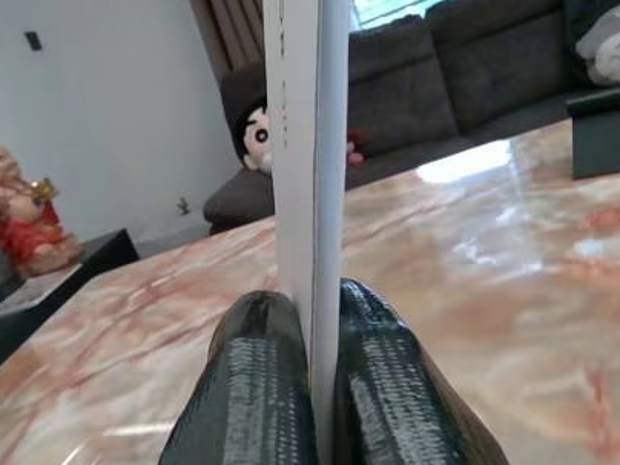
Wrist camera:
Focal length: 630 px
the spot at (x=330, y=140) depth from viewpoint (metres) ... 0.070
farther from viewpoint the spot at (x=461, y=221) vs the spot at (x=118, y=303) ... spot at (x=118, y=303)
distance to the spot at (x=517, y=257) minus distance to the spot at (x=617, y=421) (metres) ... 0.191
